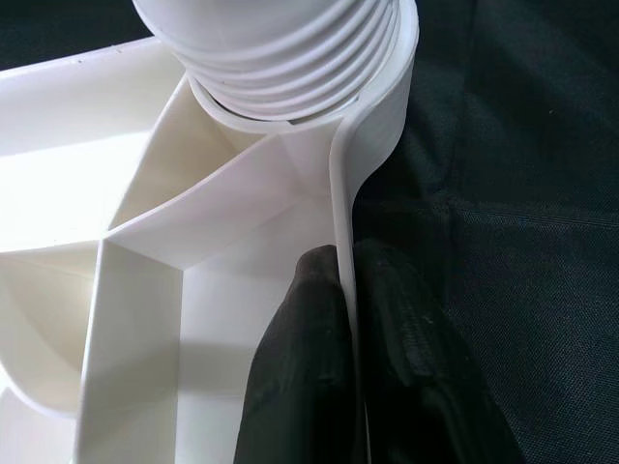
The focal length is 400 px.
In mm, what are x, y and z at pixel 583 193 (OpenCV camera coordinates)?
(77, -10, 108)

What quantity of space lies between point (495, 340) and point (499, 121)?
6.8 centimetres

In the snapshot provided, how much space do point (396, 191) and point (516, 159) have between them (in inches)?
1.46

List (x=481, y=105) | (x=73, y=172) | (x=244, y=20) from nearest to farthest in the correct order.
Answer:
1. (x=244, y=20)
2. (x=481, y=105)
3. (x=73, y=172)

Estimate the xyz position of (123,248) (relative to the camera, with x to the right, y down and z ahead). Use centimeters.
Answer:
(-5.7, 0.6, 11.5)

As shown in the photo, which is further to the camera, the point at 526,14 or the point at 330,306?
the point at 526,14

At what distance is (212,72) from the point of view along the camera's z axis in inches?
2.95

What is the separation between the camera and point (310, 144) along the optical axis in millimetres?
92

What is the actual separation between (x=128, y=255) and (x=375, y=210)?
0.077 m

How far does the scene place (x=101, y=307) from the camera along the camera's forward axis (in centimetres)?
10.4

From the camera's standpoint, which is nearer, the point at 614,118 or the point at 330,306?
the point at 330,306

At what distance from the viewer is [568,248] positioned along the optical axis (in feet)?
0.344

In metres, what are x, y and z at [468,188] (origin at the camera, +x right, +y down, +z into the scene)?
(0.047, -0.012, 0.117)

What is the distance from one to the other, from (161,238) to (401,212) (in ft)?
0.241

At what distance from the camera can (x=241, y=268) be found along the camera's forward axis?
13.0 cm

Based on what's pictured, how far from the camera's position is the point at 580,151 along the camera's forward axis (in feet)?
0.369

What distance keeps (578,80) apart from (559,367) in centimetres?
8.8

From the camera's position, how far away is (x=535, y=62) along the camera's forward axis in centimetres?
12.6

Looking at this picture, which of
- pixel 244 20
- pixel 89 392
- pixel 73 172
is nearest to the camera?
pixel 244 20

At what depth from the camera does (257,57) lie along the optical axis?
6.9cm

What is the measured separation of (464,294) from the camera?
0.107 meters

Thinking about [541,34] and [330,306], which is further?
[541,34]

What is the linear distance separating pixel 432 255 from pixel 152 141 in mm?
91
